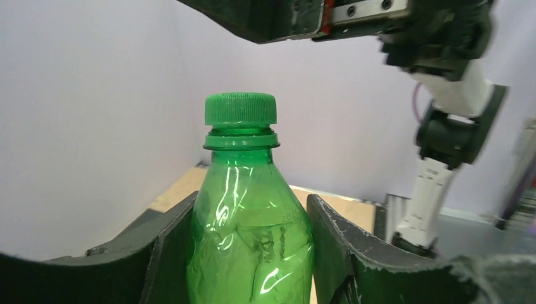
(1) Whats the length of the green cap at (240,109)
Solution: I'd say 29mm.
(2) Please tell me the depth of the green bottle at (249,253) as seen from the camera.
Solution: It's about 98mm away.
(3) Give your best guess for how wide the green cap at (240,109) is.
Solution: About 13mm across.
